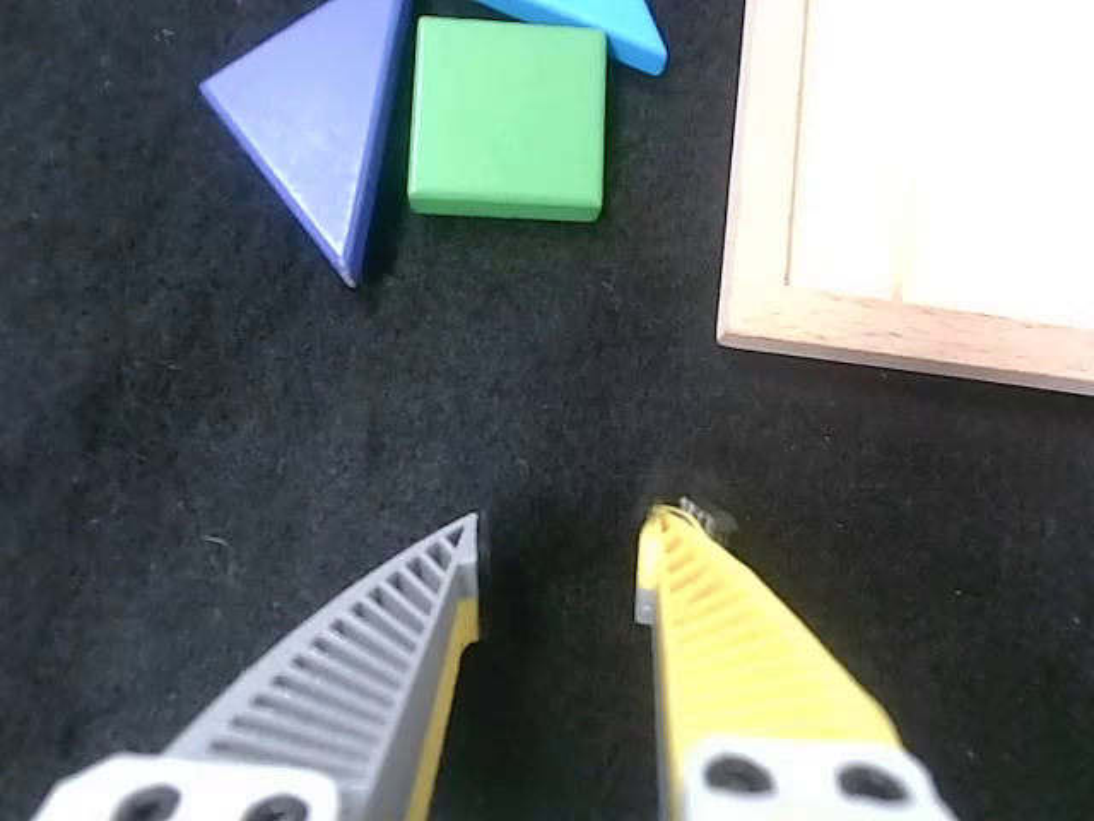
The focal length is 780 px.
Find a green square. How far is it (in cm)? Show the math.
Pixel: (508, 117)
Edge pixels: (410, 114), (605, 125)
Apparent span = √((605 − 410)² + (125 − 114)²) = 195 px
Real span ≈ 3.5 cm
Distance = focal length × real span / apparent span = 780 × 3.5 / 195 = 14.0 cm
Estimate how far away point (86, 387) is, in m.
0.138
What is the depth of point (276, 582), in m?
0.134
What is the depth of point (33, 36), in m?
0.148
